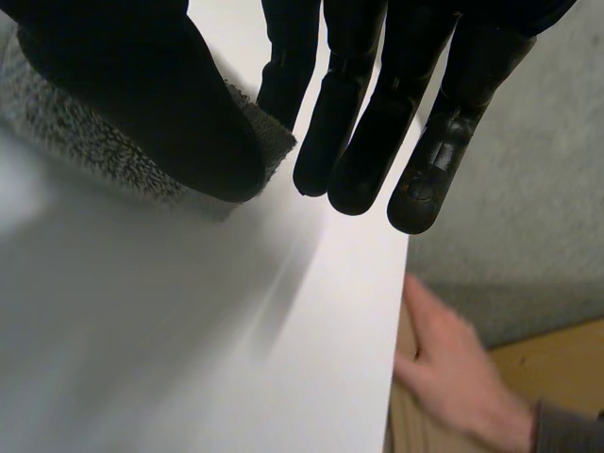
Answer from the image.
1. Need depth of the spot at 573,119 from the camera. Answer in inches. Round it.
23 in.
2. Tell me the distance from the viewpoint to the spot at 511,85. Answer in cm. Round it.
58 cm.
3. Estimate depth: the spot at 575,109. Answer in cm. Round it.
57 cm.
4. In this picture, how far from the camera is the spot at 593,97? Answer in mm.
558 mm.
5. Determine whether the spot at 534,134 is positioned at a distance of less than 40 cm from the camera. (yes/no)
No.
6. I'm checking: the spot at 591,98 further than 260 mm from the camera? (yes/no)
Yes.
